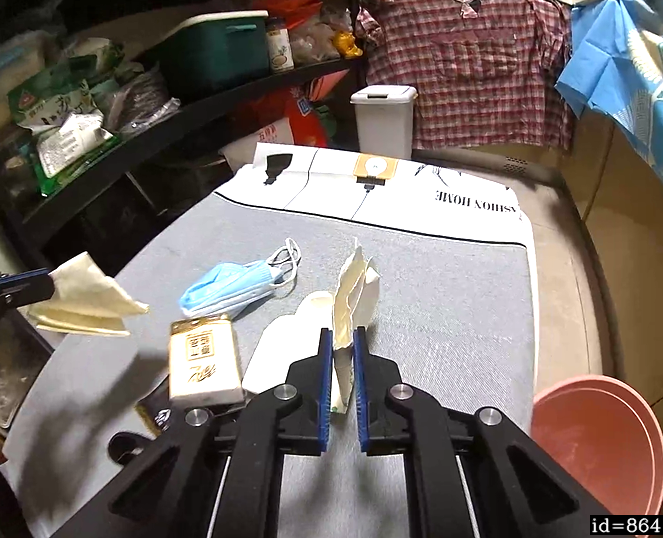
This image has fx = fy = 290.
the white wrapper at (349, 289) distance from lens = 0.145 meters
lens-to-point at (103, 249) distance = 0.416 meters
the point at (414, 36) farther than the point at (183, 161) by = 0.192 meters
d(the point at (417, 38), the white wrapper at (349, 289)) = 1.070 meters
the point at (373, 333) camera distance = 0.222 meters
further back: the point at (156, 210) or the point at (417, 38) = the point at (417, 38)
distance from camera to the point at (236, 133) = 0.589 meters
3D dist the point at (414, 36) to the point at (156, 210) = 0.994 meters
